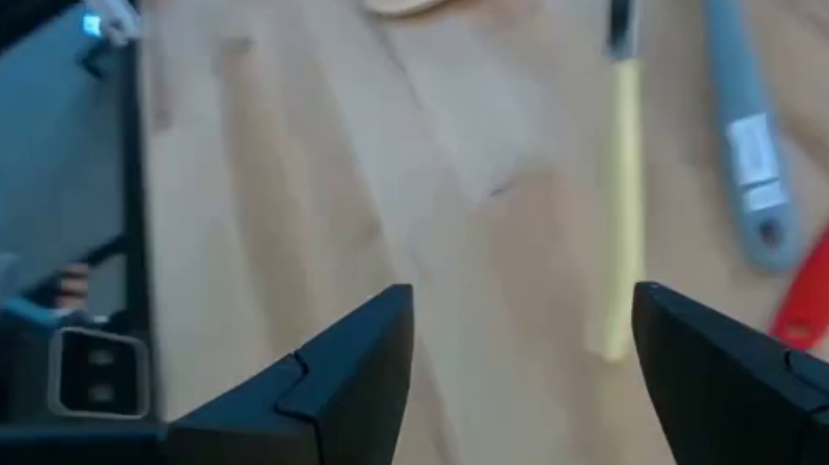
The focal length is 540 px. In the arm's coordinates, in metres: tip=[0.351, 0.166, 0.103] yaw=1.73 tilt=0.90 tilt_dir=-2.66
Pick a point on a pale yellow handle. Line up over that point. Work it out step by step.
Pale yellow handle: at (610, 332)
Where the gripper would land: (622, 396)
Gap right in the picture: about -0.002 m
Gap up in the picture: about 0.025 m
Picture right, in the arm's axes = (cos(yaw), sin(yaw)) = (cos(1.73), sin(1.73)) = (-0.159, 0.987)
Picture up, in the arm's axes = (-sin(yaw), cos(yaw)) = (-0.987, -0.159)
Move = gap right * picture right + gap up * picture up = -0.002 * (-0.159, 0.987) + 0.025 * (-0.987, -0.159) = (-0.024, -0.006) m
Goal = tip + move = (0.351, 0.166) + (-0.024, -0.006) = (0.327, 0.160) m
Length of the move = sqrt((-0.024)^2 + (-0.006)^2) = 0.025 m
Lined up already (within 0.02 m)? 0.025 >= 0.02, so no
